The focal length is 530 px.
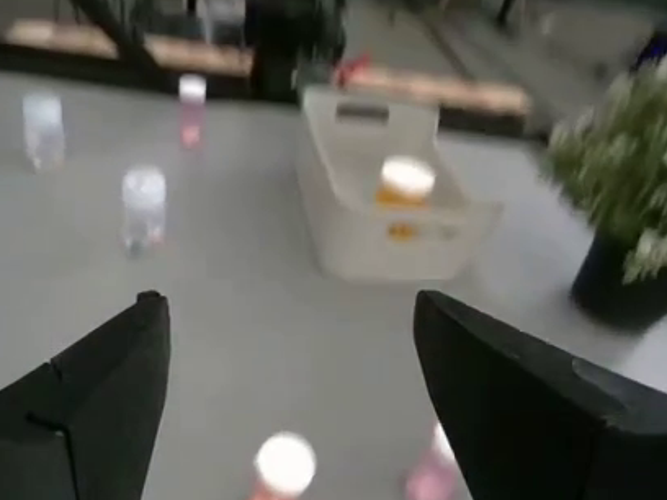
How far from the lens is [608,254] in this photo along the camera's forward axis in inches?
17.18

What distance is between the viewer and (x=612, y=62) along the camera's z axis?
3949 millimetres

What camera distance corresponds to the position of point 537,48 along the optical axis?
4.008 meters

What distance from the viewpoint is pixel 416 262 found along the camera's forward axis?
16.97 inches

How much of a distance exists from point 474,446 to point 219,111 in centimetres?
57.4

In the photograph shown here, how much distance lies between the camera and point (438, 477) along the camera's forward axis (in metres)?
0.295

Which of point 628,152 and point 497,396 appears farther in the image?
point 628,152

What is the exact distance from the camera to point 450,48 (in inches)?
141.63

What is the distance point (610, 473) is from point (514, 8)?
4869mm

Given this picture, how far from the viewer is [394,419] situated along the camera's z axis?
34.6 cm

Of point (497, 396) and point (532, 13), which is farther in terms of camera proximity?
point (532, 13)

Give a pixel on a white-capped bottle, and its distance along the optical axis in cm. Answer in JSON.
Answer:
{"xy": [283, 471], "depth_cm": 23.5}

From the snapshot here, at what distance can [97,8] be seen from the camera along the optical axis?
527 mm

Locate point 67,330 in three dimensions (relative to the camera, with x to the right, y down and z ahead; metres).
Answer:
(-0.176, 0.054, 0.331)

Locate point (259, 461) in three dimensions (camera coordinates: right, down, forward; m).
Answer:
(-0.034, 0.094, 0.236)

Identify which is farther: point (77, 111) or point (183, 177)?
point (77, 111)

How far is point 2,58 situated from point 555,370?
0.688m

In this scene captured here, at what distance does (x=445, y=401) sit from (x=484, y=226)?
33.2 centimetres
